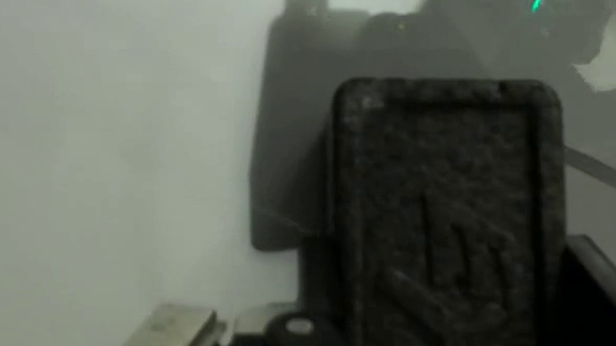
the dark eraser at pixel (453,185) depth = 0.160m
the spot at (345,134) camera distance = 0.161m
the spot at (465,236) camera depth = 0.157m
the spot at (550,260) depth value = 0.156m
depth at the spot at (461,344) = 0.151m
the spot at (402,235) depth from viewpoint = 0.156m
